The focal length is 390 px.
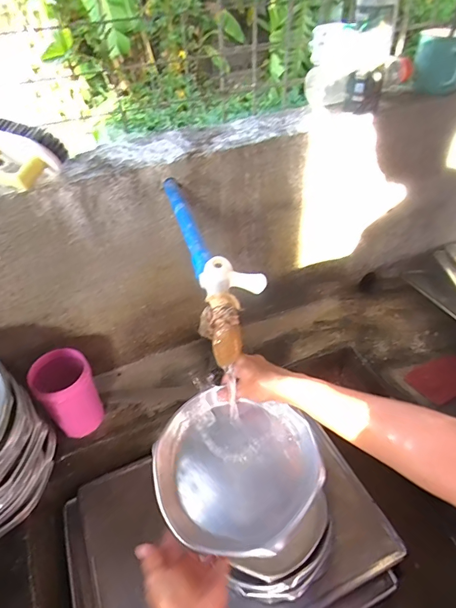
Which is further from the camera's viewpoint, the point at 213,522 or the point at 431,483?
the point at 213,522

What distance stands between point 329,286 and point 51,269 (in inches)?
22.09

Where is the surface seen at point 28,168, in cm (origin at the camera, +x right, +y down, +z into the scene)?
(-24.3, -16.4, 47.9)

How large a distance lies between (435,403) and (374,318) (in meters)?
0.21

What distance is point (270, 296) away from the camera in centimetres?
81.5

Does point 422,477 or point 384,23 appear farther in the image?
point 384,23

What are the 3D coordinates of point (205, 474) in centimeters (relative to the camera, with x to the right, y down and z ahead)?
(-2.9, 21.6, 50.1)

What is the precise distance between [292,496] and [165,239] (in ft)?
1.33

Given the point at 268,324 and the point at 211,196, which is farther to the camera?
the point at 268,324

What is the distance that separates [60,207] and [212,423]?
1.170ft

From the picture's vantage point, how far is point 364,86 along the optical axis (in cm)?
57.9

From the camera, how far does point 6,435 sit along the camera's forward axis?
0.48m

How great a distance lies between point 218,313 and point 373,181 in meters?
0.51

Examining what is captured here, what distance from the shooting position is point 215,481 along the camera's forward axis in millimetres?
494

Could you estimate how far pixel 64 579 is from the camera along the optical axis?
0.59 metres

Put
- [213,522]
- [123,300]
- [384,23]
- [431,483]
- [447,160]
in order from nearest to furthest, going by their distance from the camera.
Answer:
[431,483], [213,522], [384,23], [123,300], [447,160]

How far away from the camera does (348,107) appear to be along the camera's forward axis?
24.82 inches

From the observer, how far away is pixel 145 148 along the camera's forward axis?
570 mm

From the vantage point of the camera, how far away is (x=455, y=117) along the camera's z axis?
0.70 meters

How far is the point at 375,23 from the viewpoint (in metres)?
0.54

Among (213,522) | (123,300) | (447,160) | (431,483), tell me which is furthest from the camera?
(447,160)

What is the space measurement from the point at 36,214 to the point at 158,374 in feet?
1.20

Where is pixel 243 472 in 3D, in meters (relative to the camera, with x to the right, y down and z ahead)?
(0.020, 0.210, 0.491)
